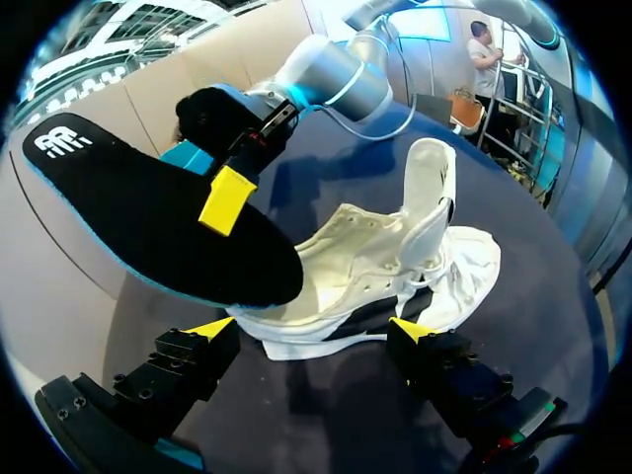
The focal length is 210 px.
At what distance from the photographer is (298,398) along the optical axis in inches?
6.64

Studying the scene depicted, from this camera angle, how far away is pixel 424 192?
0.122 meters

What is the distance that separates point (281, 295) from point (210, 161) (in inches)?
14.94

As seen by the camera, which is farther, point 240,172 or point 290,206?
point 290,206

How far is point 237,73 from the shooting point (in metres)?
1.572

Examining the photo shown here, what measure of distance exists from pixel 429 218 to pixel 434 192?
4.8 cm

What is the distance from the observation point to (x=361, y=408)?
0.149 m

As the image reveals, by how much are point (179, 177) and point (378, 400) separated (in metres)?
0.245

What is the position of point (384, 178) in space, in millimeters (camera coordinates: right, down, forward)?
(133, -120, 365)

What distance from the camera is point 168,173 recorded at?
10.0 centimetres

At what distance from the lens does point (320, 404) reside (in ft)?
0.527

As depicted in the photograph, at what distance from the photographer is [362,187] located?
361 millimetres

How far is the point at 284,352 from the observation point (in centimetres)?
19.0

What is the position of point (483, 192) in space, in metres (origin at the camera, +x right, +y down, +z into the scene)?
(0.311, -0.092, 0.282)

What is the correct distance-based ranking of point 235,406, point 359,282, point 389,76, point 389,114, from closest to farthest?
point 359,282, point 235,406, point 389,114, point 389,76

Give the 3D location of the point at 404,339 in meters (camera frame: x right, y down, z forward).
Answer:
(0.043, 0.046, 0.085)

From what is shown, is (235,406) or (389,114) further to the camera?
(389,114)

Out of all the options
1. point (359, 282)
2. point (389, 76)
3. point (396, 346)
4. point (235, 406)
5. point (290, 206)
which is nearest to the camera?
point (396, 346)

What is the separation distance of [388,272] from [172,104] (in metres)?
2.560

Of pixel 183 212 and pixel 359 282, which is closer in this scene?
pixel 183 212

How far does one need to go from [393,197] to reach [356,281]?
0.824ft

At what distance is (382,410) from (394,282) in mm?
134

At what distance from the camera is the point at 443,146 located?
0.293 ft
